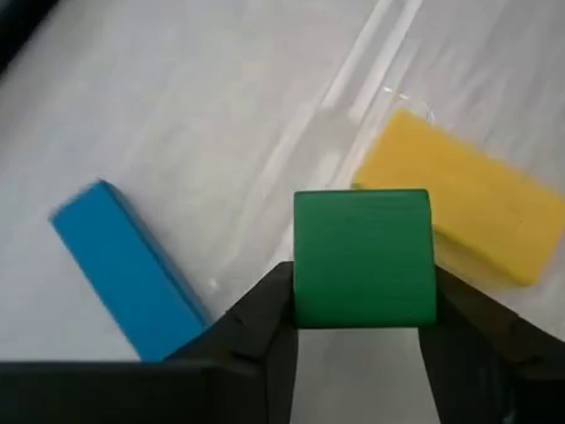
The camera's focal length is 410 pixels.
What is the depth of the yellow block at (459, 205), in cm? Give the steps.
Actual size ≈ 6.1 cm
Edges: (366, 150), (550, 258)
Size in the image = sqrt((550 - 366)^2 + (258 - 150)^2) = 213 px
Depth = focal length * actual size / size in the image = 410 * 6.1 / 213 = 11.7 cm
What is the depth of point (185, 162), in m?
0.163
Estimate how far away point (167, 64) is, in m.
0.175
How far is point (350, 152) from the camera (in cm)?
16.0
